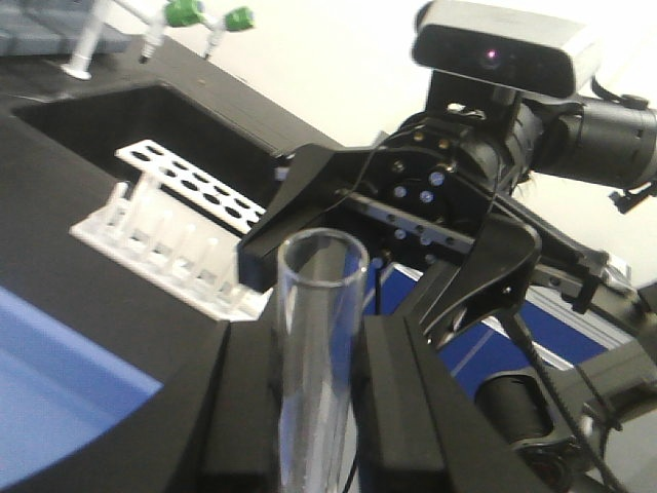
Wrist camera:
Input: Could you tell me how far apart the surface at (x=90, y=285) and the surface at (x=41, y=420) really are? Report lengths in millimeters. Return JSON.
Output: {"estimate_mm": 161}
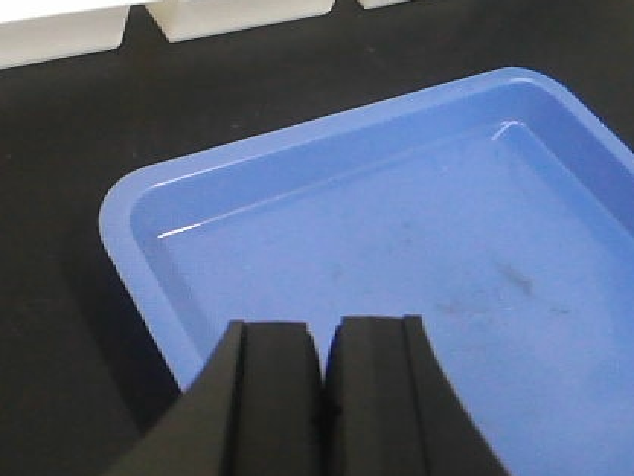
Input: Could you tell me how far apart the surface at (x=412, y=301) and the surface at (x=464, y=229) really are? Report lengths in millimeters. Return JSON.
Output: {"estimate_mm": 66}
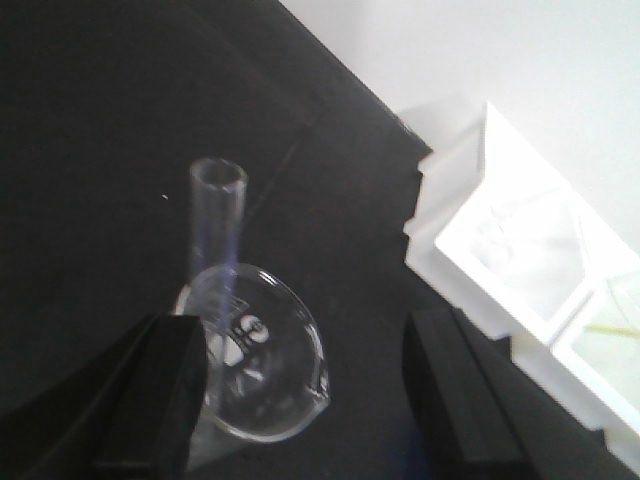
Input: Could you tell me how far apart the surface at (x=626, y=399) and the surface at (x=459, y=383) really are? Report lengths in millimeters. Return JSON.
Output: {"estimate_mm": 565}
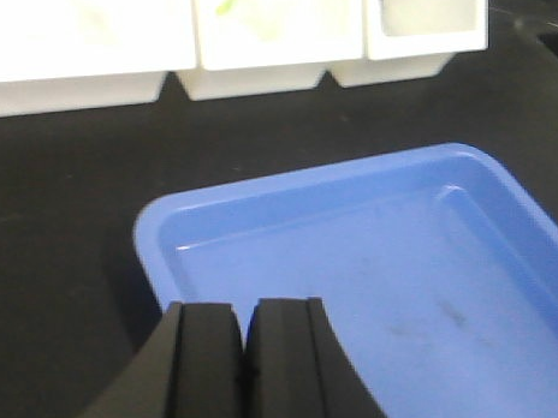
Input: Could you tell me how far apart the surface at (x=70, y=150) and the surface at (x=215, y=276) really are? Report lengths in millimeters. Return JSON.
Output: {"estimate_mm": 140}
